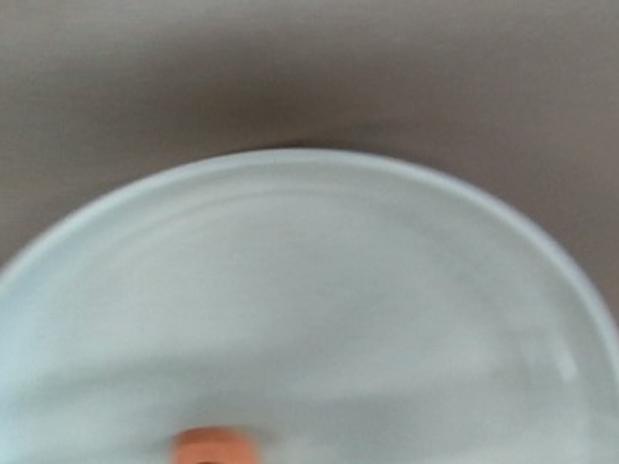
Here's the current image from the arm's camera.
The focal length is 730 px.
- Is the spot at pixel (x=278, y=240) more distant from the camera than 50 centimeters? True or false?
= false
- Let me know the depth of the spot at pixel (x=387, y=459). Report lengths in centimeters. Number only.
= 22.5
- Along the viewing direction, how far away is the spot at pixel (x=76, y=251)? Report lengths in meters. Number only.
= 0.189
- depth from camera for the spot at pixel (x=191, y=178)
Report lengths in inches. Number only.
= 7.1
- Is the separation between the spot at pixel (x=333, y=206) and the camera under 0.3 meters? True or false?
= true
